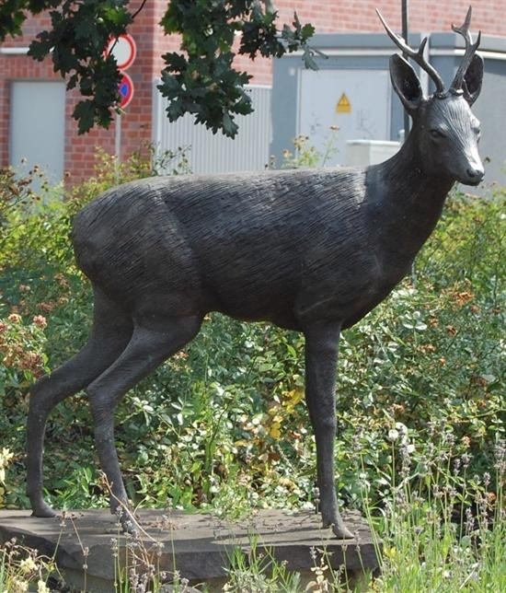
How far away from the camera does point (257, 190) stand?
9893 mm

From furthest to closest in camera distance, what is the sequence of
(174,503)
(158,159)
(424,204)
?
(158,159) > (174,503) > (424,204)

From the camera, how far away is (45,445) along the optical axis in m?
12.9

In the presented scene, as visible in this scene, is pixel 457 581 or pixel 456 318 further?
pixel 456 318

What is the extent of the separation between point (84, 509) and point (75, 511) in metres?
0.28

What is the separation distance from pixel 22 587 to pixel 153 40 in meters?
25.8

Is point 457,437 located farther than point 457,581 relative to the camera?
Yes

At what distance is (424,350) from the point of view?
1316cm

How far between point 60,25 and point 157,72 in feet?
63.6

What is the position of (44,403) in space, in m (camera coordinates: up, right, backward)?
(-0.44, -0.85, -10.29)

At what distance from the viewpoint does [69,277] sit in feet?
46.7

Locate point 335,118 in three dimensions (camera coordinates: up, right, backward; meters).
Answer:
(2.00, 0.92, -28.26)

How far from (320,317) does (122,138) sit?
24245 millimetres

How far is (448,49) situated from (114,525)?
15.9 m

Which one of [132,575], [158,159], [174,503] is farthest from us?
[158,159]

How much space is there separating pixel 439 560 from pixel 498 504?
1235 mm

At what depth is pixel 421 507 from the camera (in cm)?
1081

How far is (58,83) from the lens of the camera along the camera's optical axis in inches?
1405

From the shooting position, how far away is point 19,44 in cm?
3602

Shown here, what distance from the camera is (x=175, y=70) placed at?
14.2m

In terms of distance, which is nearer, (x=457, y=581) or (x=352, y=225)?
(x=457, y=581)

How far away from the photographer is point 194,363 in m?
12.9

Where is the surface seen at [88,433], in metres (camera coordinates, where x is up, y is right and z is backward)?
(-0.72, -0.86, -13.23)
